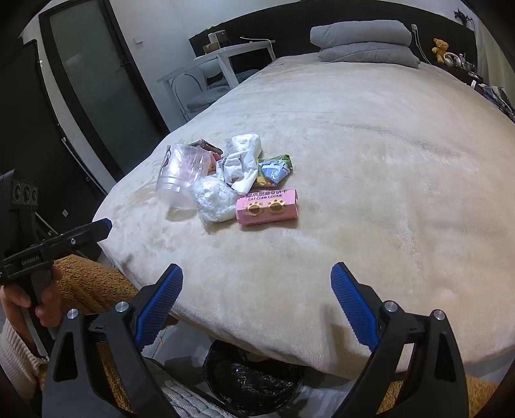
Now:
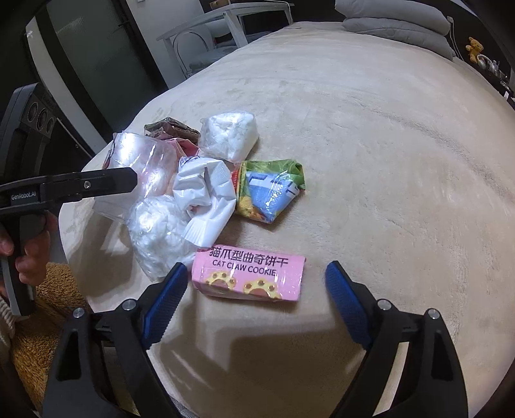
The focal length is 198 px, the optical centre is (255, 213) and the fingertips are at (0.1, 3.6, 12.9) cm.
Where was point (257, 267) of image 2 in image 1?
[272, 195]
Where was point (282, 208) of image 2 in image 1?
[281, 178]
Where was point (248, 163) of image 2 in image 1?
[259, 160]
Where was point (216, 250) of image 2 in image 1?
[249, 194]
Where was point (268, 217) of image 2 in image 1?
[274, 181]
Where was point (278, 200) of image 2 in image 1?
[278, 173]
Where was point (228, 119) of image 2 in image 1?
[244, 138]
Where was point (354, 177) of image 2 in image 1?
[321, 161]
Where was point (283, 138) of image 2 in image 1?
[277, 148]
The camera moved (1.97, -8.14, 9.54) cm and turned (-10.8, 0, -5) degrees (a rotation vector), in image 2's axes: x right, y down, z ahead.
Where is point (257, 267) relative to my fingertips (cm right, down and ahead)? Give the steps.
Match in image 1: (272, 195)
Lens distortion: small
Without the rotation = (272, 195) rotated by (10.8, 0, 5) degrees = (276, 158)
Parallax in y = 158 - 267 = -109 px
Pixels from centre = 158 - 213 = -55 px
Depth = (focal length * move down - pixels from centre * move ahead) / parallax = (198 * (-8.14) - (-55) * 9.54) / (-109) = (-1611.72 - (-524.7)) / (-109) = -1087.02 / (-109) = 10.0 cm
Right of the camera = (x - centre x) * depth / focal length = (257 - 255) * 10.0 / 198 = 0.1 cm
Down from the camera = (y - centre y) * depth / focal length = (267 - 213) * 10.0 / 198 = 2.7 cm
From the fingertips = (right, down, depth) - fingertips = (0.1, 2.7, 10.0) - (0.1, 3.6, 12.9) = (0.0, -0.9, -2.9) cm
Between the fingers? maybe
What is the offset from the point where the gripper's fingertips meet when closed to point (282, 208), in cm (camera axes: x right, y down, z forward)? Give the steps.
Match in image 1: (281, 178)
Lens distortion: small
Without the rotation = (281, 178) rotated by (10.8, 0, 5) degrees = (287, 140)
Parallax in y = 140 - 208 = -68 px
Pixels from centre = 140 - 213 = -73 px
Depth = (focal length * move down - pixels from centre * move ahead) / parallax = (198 * (-8.14) - (-73) * 9.54) / (-68) = (-1611.72 - (-696.42)) / (-68) = -915.3 / (-68) = 13.5 cm
Right of the camera = (x - centre x) * depth / focal length = (282 - 255) * 13.5 / 198 = 1.8 cm
Down from the camera = (y - centre y) * depth / focal length = (208 - 213) * 13.5 / 198 = -0.3 cm
From the fingertips = (right, down, depth) - fingertips = (1.8, -0.3, 13.5) - (0.1, 3.6, 12.9) = (1.7, -3.9, 0.6) cm
Between the fingers? no
